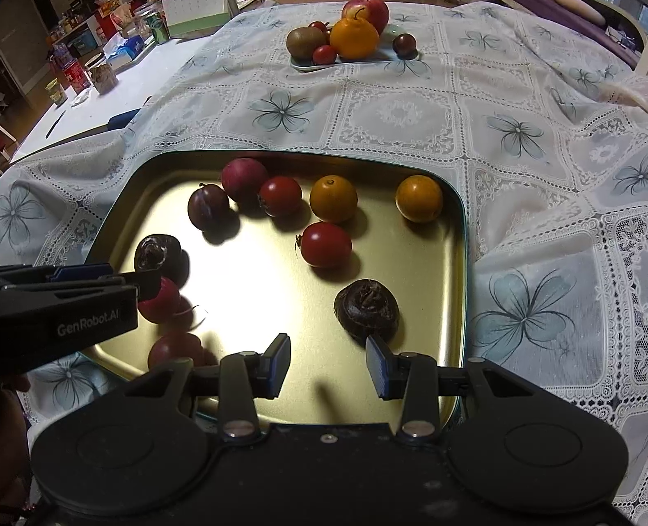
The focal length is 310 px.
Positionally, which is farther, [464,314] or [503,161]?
[503,161]

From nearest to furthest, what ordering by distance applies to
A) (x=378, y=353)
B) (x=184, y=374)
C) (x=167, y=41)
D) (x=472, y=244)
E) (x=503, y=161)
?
(x=184, y=374), (x=378, y=353), (x=472, y=244), (x=503, y=161), (x=167, y=41)

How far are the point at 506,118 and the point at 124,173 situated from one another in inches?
18.21

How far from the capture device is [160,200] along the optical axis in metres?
0.280

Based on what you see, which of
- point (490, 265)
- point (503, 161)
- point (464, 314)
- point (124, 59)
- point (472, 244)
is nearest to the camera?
point (464, 314)

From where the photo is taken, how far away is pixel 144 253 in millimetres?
221

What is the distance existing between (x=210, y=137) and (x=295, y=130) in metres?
0.092

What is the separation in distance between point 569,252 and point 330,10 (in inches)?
26.54

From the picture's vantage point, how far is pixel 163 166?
0.277 metres

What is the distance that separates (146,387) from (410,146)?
0.925ft

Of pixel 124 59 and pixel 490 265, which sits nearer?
pixel 490 265

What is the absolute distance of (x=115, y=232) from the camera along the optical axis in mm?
247

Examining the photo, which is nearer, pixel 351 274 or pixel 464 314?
pixel 464 314

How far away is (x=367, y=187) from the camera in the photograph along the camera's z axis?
10.03 inches

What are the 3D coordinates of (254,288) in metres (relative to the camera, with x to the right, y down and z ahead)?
(-0.053, 0.019, 0.228)

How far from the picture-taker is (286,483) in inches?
1.65

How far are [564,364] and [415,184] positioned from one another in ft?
0.540

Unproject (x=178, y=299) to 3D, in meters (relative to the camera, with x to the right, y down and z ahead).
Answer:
(-0.109, 0.027, 0.210)

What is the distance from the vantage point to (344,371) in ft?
0.640

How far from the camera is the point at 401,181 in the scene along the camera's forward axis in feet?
0.796

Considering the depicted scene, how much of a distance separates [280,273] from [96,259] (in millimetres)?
179

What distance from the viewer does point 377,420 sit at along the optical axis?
0.178 meters

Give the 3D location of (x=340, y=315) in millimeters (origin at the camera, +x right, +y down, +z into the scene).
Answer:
(10, 33, 193)
